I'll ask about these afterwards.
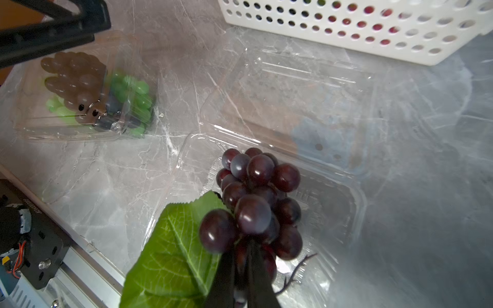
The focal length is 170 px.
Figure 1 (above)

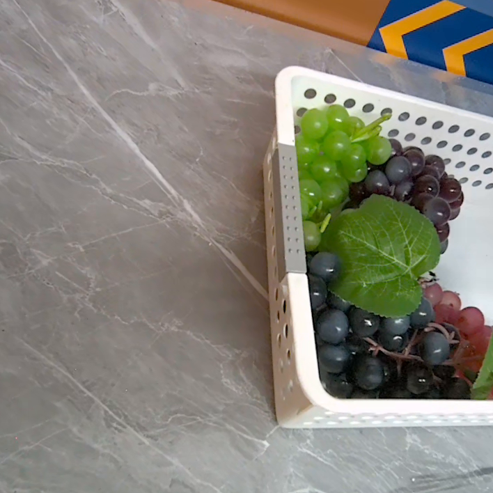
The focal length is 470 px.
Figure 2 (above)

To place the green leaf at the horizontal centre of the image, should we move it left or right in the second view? Left.
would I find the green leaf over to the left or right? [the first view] Left.
